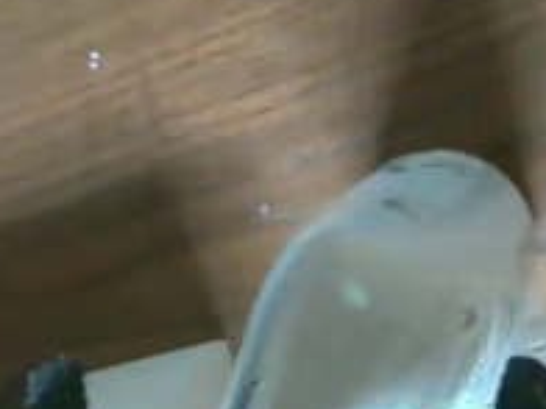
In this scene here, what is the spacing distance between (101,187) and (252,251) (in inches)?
2.08

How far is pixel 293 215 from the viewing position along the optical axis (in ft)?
0.887

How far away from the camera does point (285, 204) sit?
10.65 inches

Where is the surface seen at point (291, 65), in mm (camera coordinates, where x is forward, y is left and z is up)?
(264, -5, 41)

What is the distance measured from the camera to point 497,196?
0.246m

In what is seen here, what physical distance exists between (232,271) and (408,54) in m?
0.084

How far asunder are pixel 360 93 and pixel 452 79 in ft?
0.087

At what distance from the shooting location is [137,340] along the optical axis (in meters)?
0.290

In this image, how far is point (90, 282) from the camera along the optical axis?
293 mm

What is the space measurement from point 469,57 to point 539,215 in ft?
0.157

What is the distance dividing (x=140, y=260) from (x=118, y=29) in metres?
0.072

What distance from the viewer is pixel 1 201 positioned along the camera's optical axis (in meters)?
0.298

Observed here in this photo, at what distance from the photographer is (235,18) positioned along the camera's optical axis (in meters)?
0.267

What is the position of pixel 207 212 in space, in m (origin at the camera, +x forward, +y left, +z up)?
(0.278, 0.020, -0.002)

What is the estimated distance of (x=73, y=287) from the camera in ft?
0.966

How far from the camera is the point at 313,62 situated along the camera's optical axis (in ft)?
0.861

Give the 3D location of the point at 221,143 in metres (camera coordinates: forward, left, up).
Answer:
(0.274, 0.016, 0.019)
